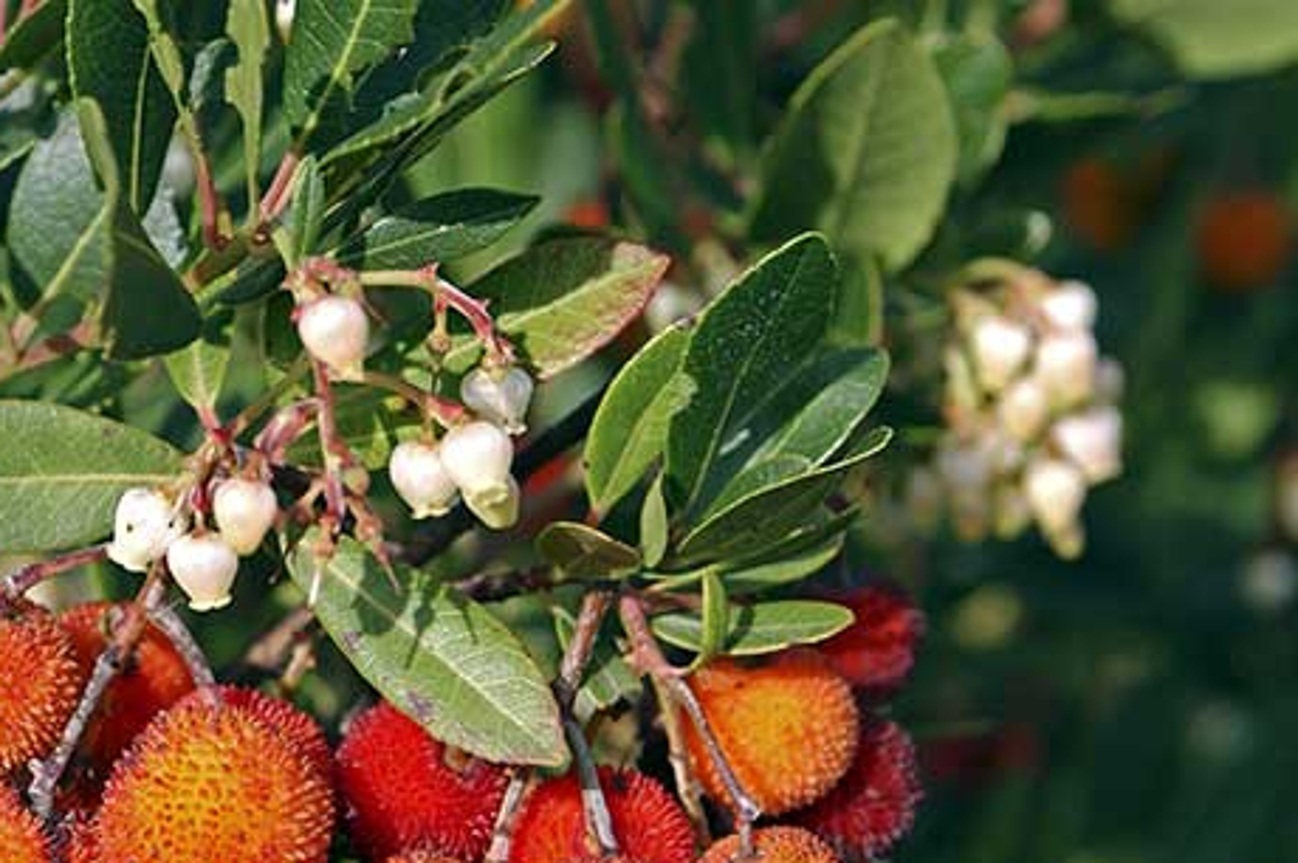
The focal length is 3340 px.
### Which of these two is further from the camera: the flower cluster at (1025, 413), the red ripe fruit at (568, 824)? Tell me briefly.
Probably the flower cluster.

### distance camera the thin twig at (94, 692)
A rough figure will do. Answer in a sentence.
It's roughly 287 mm from the lens.

### Can you tell how far the green leaf at (12, 475) is from the camera? A rough figure will do. Answer in a sentence.
I'd say 289 mm.

### Please estimate how far the spot at (213, 726) lies from the green leaf at (12, 475). A rough figure will do. Tell me briefly.
Somewhere around 28 mm.

### Compute the depth of the orange round fruit at (215, 824) in camera coordinates. A rough figure will do. Answer in a sentence.
That's 280 mm.

### Tell me how far it is between the flower cluster at (1025, 413) and the red ripe fruit at (568, 824). A rough figure will do. Answer in a sentence.
The distance is about 98 mm.

### For this image, determine the depth of the spot at (213, 726). A rough figure will do. Tell me briefly.
Roughly 284 mm.

